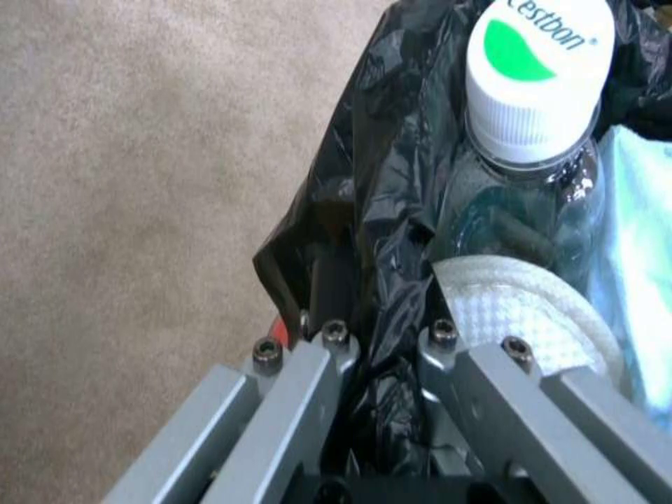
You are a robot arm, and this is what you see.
Prompt: Which one is closer to the lens, the spot at pixel (123, 414) or the spot at pixel (373, 330), in this image?
Response: the spot at pixel (373, 330)

Prompt: Order the spot at pixel (613, 297) and the spot at pixel (136, 354) by distance to the camera: which is closest?
Response: the spot at pixel (613, 297)

Prompt: Give the depth of the spot at pixel (73, 209) relative to the camera.
Response: 0.461m

Prompt: Distance from camera to the spot at pixel (2, 423): does it exceed 0.18m?
Response: yes

Prompt: What's the camera depth reading for the spot at pixel (19, 227)?
Response: 0.424m

Prompt: Not the pixel distance, the real one: how far is the spot at pixel (19, 227) from the spot at pixel (136, 354)?
Response: 0.187m

